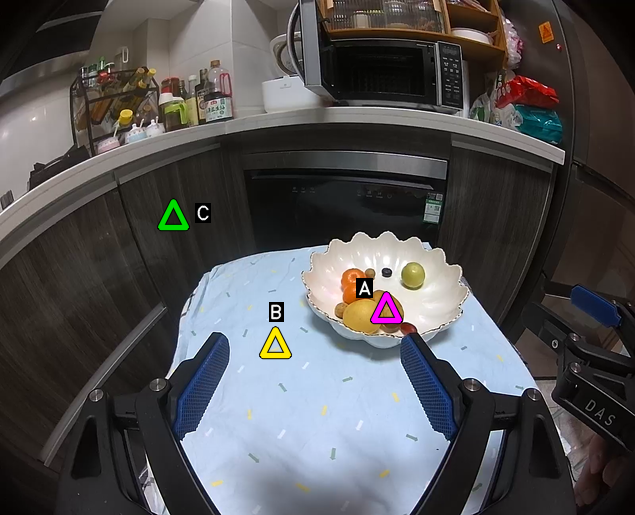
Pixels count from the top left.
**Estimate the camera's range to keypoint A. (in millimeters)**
367

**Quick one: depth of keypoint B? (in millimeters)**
373

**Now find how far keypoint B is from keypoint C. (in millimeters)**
415

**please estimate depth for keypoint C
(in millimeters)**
526

